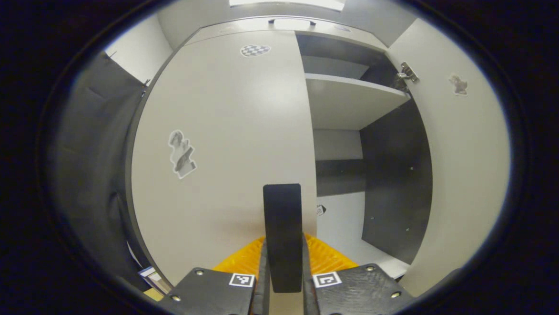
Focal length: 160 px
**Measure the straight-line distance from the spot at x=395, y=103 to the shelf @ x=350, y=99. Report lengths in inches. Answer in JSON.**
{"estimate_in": 5.0}

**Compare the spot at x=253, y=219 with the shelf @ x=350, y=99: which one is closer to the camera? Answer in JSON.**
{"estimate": "spot at x=253, y=219"}

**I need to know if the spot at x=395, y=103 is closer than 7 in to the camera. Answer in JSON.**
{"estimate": false}

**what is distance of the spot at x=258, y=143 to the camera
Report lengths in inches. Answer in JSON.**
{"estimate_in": 6.2}

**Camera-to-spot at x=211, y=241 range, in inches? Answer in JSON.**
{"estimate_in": 5.4}

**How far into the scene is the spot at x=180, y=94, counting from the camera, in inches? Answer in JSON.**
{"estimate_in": 6.9}

